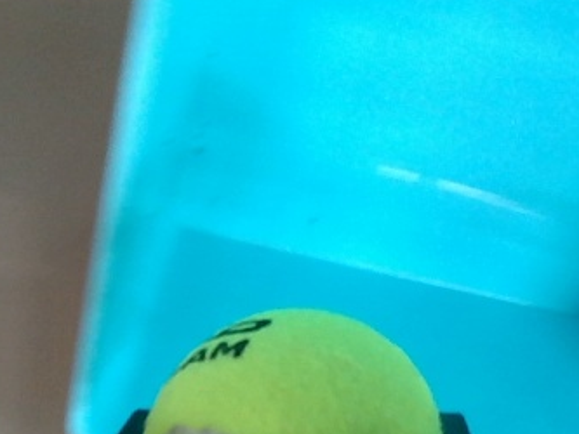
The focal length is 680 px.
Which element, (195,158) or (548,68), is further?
(195,158)

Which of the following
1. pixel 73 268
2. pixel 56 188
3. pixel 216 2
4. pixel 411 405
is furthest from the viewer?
pixel 73 268

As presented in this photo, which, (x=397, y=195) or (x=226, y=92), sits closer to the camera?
(x=226, y=92)

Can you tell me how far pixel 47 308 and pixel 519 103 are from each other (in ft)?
0.72

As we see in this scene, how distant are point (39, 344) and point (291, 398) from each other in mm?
233

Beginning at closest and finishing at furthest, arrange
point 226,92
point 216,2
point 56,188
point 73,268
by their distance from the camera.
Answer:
point 216,2 → point 226,92 → point 56,188 → point 73,268

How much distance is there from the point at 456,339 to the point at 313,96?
0.388 ft

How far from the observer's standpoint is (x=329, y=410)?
0.12m

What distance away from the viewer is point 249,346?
0.13 metres

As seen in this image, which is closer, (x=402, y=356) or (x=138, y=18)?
(x=402, y=356)

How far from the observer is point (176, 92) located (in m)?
0.24

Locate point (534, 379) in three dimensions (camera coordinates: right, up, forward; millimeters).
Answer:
(102, -68, 274)

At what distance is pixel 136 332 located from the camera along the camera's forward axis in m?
0.23

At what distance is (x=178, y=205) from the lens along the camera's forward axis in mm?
274

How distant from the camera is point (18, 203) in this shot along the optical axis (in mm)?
273

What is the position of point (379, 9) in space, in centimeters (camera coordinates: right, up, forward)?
(3.1, 7.0, 22.3)

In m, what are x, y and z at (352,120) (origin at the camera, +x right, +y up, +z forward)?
(0.024, 0.036, 0.250)

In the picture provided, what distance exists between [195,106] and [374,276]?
0.11m

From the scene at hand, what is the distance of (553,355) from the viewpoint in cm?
28.7

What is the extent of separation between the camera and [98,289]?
176mm

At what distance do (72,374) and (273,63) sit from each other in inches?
7.58

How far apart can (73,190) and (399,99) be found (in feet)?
0.43

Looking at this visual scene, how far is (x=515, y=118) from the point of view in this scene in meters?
0.25
